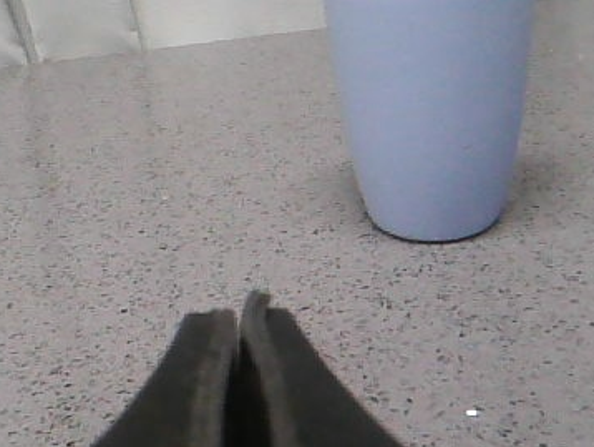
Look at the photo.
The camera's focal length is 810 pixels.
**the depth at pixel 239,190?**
39.2 cm

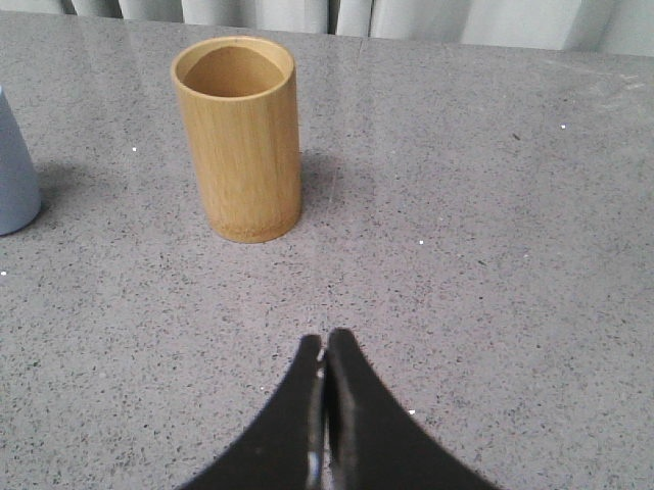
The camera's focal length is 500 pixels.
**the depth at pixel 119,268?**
37.3 cm

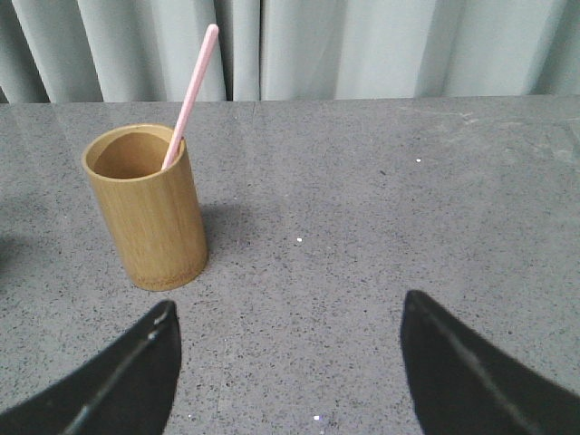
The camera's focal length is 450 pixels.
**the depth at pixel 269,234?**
46.5 cm

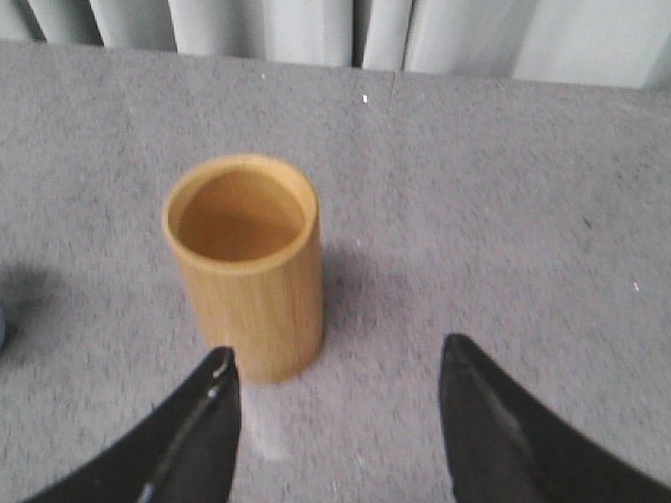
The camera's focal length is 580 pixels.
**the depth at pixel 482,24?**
56.1 cm

